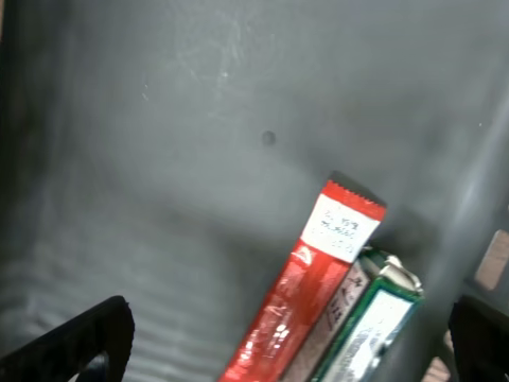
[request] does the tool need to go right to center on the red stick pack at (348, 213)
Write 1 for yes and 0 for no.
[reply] 1
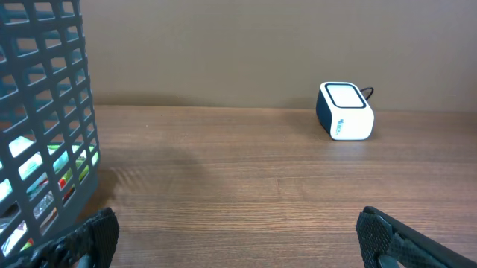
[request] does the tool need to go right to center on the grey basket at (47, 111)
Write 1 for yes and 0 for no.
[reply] 0
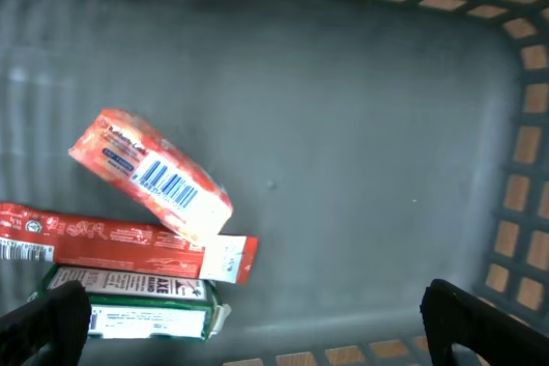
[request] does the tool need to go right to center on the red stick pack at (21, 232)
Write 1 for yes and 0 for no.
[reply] 0
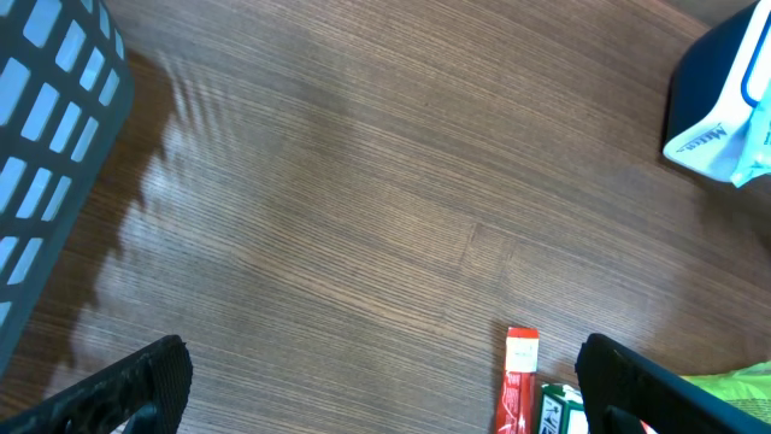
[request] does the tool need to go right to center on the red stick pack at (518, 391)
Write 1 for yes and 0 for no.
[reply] 1
